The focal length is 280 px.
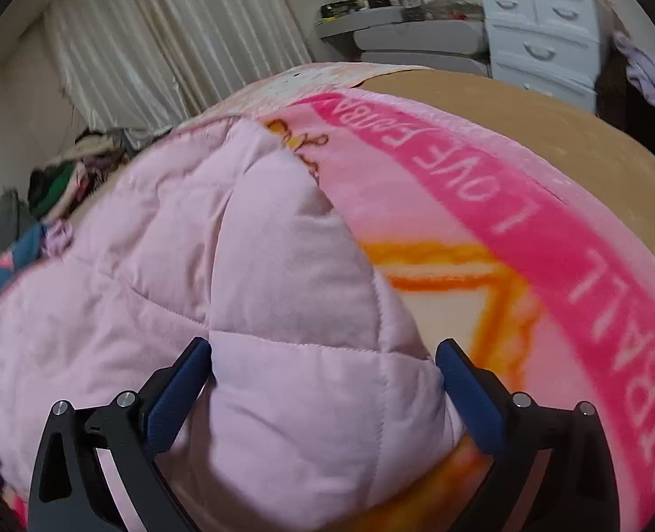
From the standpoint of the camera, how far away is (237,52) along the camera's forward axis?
5.847ft

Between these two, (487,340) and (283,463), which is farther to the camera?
(487,340)

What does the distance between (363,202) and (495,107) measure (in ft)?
0.839

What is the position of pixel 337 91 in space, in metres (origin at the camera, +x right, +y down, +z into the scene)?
(0.019, -0.303, 0.407)

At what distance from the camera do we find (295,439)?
7.9 cm

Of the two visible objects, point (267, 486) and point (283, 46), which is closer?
point (267, 486)

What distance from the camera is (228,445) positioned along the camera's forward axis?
0.271 feet

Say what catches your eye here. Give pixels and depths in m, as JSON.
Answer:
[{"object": "blanket", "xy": [526, 249], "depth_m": 0.131}]

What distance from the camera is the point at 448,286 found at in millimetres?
137

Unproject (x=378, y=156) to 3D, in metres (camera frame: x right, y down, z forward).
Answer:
(0.049, -0.104, 0.244)

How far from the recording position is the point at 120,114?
1664 millimetres

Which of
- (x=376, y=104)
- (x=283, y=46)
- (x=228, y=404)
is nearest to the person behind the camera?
(x=228, y=404)

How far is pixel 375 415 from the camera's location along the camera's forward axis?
0.081m

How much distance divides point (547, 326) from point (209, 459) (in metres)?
0.164

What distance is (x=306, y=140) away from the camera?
12.66 inches

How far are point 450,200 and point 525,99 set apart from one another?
0.980 ft

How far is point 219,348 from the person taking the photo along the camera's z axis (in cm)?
10.6

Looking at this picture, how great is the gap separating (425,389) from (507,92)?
1.469ft
